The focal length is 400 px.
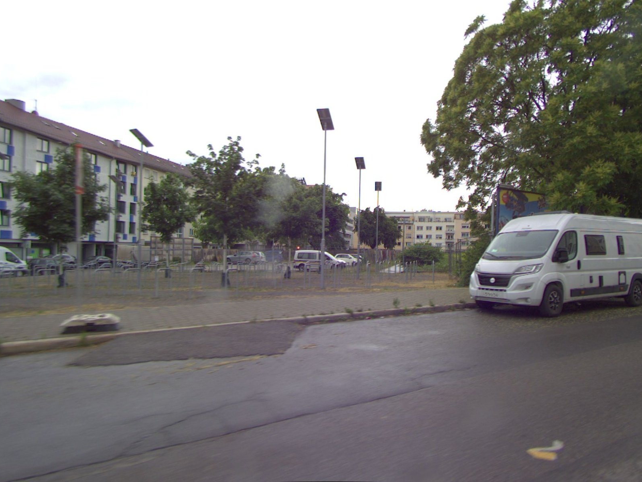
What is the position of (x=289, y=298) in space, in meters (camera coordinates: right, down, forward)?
(-0.86, 1.49, 10.70)

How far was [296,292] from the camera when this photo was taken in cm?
1321

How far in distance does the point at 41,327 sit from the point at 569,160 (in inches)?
641

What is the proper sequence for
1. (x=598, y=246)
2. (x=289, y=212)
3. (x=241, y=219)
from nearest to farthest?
(x=598, y=246), (x=241, y=219), (x=289, y=212)

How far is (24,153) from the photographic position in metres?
43.0

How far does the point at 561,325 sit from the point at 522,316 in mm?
1169

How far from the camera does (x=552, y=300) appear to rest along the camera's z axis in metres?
9.22

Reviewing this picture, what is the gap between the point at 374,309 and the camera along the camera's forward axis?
9334 millimetres

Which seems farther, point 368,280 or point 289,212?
point 289,212

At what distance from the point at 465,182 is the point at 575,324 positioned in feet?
34.9

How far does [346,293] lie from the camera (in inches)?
477

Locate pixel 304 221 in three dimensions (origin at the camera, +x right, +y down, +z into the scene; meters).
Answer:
(-1.00, -1.10, 23.82)

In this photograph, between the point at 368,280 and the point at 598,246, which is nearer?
the point at 598,246

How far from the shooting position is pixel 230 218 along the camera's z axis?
1603cm

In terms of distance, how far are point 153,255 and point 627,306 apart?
40809mm

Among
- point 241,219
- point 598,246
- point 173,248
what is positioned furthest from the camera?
point 173,248

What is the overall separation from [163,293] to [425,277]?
39.0ft

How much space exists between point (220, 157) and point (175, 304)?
781 centimetres

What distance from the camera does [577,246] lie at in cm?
971

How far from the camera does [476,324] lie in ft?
26.2

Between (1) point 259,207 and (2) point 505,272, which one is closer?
(2) point 505,272

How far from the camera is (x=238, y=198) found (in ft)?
53.8

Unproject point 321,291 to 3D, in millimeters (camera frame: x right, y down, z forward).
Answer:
(24, 1642, 13405)
